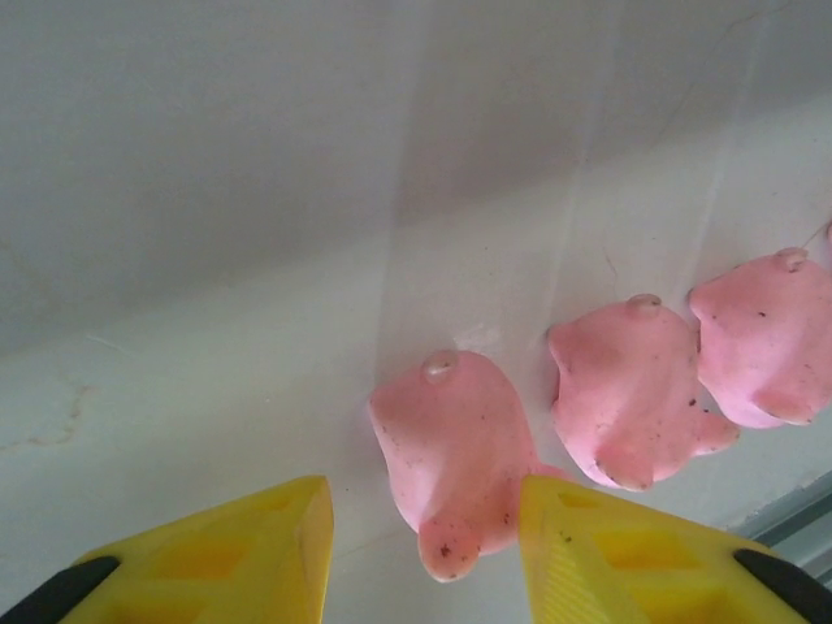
the pig at (x=631, y=421) depth from viewpoint: 10.5 cm
the pig at (x=631, y=421) horizontal offset from tool tip: 4.3 cm to the right
